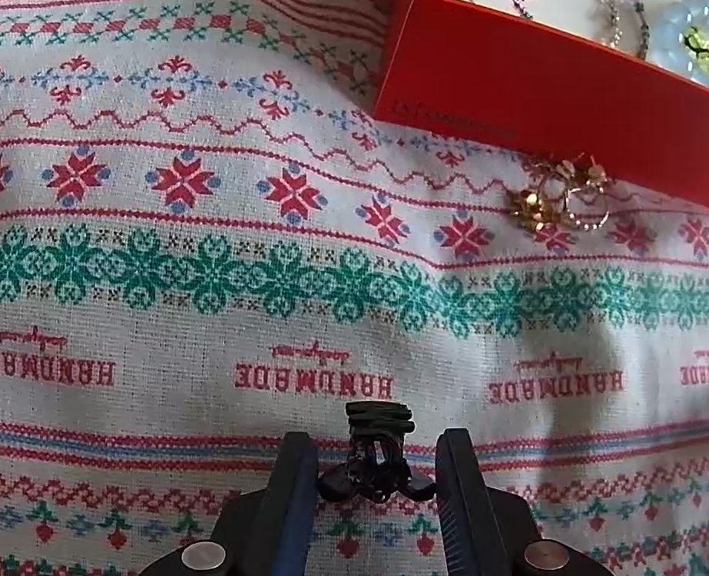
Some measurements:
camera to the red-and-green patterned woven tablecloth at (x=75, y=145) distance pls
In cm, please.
I'd say 14.5 cm.

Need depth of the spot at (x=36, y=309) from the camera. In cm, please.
It's about 13.4 cm away.

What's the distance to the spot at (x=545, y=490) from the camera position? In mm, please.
Roughly 156 mm.

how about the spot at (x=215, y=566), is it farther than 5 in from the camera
No

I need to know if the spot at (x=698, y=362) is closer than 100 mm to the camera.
No

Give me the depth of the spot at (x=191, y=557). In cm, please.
7.6 cm from the camera.

